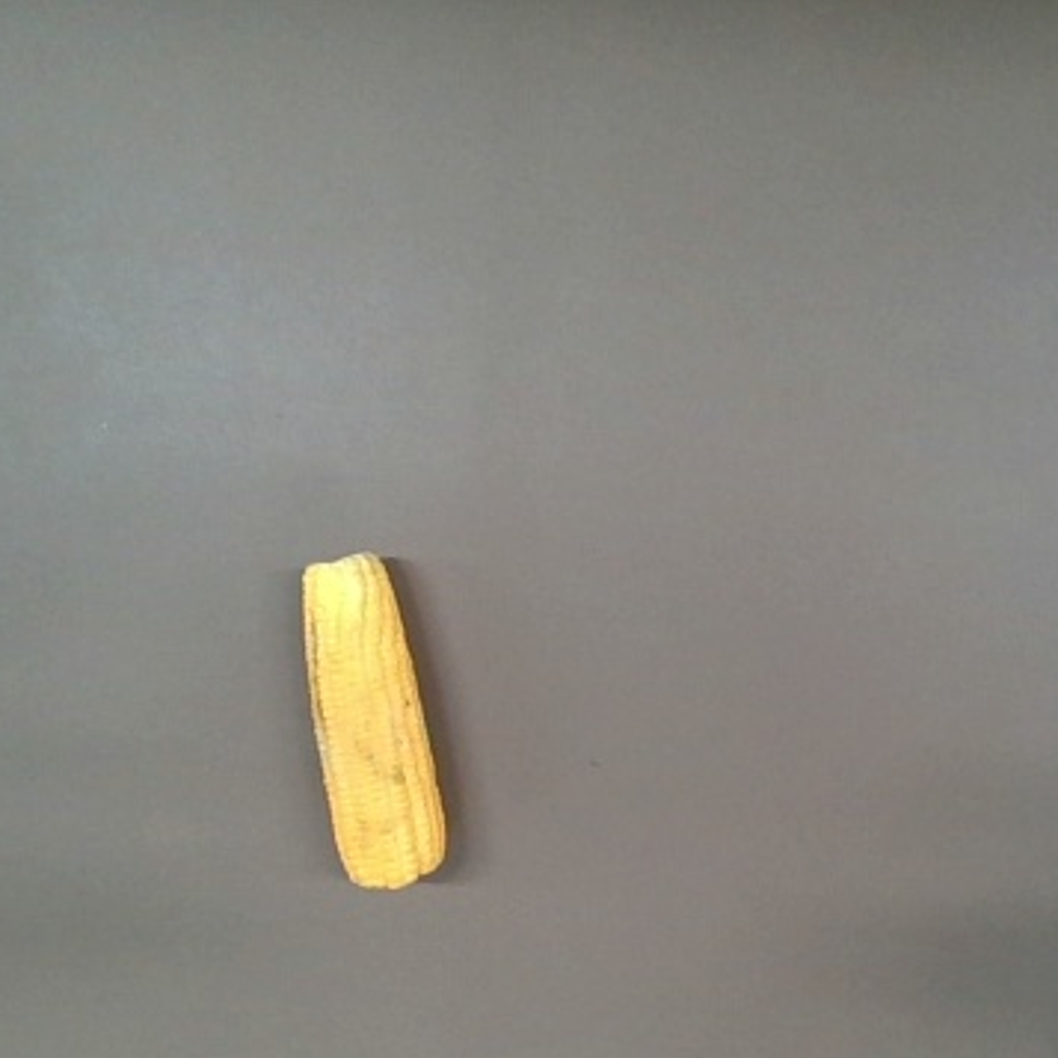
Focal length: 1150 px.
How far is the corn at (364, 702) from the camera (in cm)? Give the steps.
Actual size: about 15.3 cm
Edge pixels: (336, 562), (401, 887)
Size in the image = sqrt((401 - 336)^2 + (887 - 562)^2) = 331 px
Distance from the camera = focal length * actual size / size in the image = 1150 * 15.3 / 331 = 53.2 cm
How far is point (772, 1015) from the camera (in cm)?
57.3
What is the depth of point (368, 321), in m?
0.532
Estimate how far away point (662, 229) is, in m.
0.519
